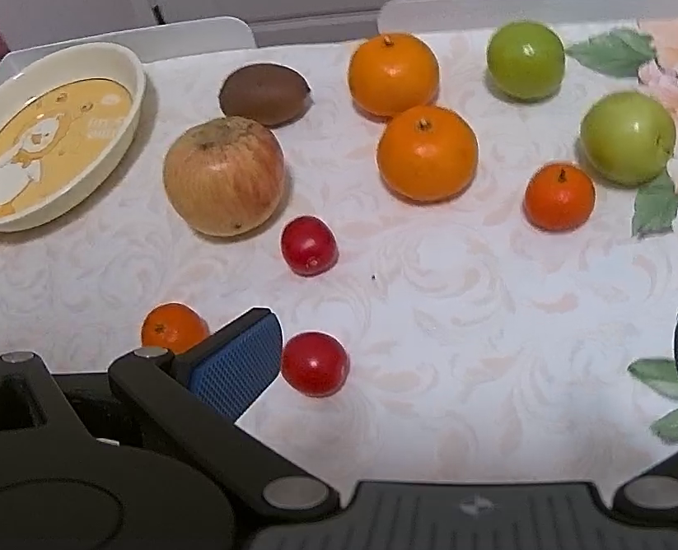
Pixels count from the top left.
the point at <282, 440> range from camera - 29.8 centimeters
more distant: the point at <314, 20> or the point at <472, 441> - the point at <314, 20>
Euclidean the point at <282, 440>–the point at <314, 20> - 132.1 centimeters
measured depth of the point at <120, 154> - 41.5 centimeters
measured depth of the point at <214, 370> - 11.0 centimeters
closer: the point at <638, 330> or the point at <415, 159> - the point at <638, 330>
